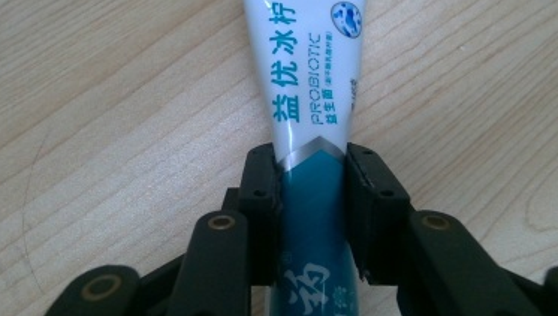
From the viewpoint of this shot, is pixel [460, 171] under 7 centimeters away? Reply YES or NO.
NO.
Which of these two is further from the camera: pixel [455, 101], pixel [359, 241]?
Pixel [455, 101].
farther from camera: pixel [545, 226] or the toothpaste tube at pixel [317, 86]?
Pixel [545, 226].
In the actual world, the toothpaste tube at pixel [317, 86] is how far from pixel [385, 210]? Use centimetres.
3.8 centimeters.
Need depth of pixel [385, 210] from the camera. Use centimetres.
7.3 centimeters.
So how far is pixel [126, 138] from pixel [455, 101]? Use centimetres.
12.2 centimeters.
